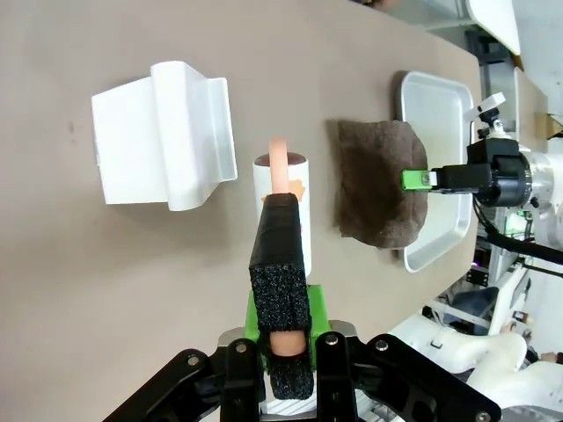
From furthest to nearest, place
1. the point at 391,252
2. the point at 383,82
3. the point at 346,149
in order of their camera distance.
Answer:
the point at 391,252
the point at 383,82
the point at 346,149

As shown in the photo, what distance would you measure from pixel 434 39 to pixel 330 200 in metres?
0.43

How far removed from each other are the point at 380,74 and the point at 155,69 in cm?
37.3

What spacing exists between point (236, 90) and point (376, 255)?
35.1cm

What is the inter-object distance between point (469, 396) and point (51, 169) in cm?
32.3

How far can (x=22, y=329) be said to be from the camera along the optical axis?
0.745ft

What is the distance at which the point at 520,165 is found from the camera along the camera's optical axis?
0.32 meters

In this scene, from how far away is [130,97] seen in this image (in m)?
0.22

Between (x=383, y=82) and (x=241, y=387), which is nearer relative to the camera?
(x=241, y=387)

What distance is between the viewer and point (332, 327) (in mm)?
123

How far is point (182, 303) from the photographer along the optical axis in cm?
33.3

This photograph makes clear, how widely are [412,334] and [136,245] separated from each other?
2.509 ft

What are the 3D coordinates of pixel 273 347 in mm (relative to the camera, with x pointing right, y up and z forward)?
(-5, -46, 115)

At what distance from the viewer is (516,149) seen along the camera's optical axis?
328mm

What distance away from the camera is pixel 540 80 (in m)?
2.22

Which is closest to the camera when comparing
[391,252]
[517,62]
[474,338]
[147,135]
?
[147,135]

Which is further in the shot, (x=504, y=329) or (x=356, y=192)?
(x=504, y=329)

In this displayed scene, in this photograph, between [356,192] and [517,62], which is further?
[517,62]

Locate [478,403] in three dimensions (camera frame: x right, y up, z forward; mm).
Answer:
(55, -51, 70)

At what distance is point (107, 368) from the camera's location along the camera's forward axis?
29.0cm

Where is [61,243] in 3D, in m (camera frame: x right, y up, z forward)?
(-0.211, -0.015, 0.245)

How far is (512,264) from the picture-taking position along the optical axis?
6.114ft

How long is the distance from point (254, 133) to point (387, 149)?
155 millimetres
